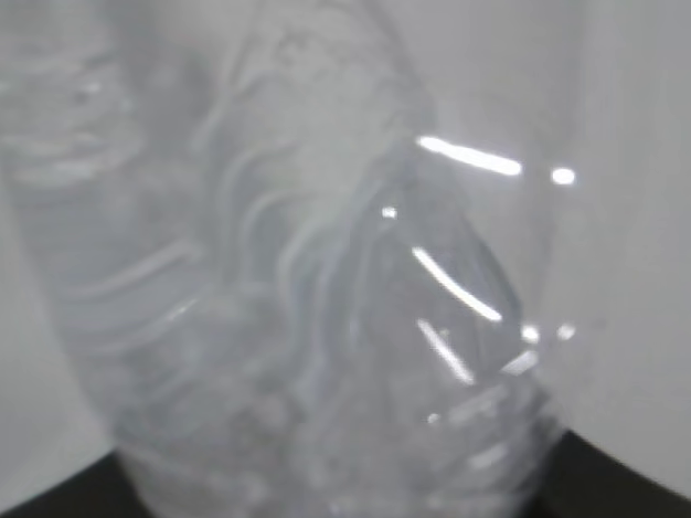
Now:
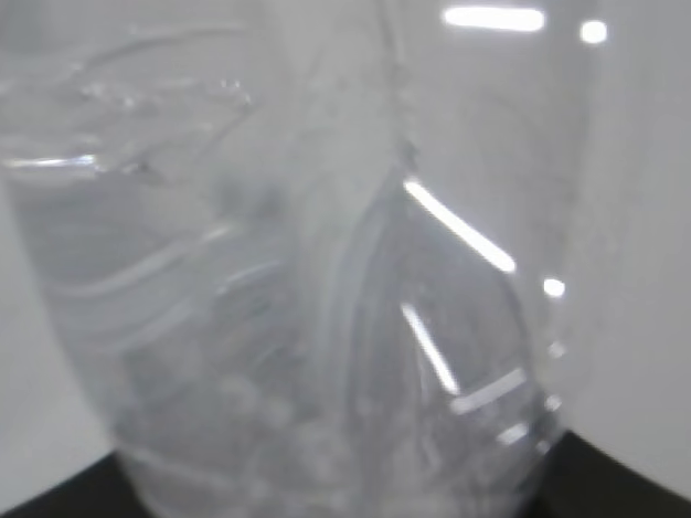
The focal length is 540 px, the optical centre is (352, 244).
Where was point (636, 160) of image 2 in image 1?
out of view
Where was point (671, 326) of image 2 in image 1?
out of view
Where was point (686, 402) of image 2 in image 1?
out of view
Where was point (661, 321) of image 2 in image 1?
out of view
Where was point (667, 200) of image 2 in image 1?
out of view
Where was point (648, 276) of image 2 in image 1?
out of view
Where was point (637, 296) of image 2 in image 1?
out of view
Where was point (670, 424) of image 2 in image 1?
out of view
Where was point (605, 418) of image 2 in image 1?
out of view
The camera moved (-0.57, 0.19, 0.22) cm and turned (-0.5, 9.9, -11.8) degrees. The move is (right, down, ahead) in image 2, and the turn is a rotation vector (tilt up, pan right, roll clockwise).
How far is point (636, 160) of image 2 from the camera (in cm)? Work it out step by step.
In image 1: out of view, so can't triangulate
Estimated depth ≈ 34.4 cm
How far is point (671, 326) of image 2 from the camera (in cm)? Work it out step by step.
In image 1: out of view, so can't triangulate
Estimated depth ≈ 30.6 cm
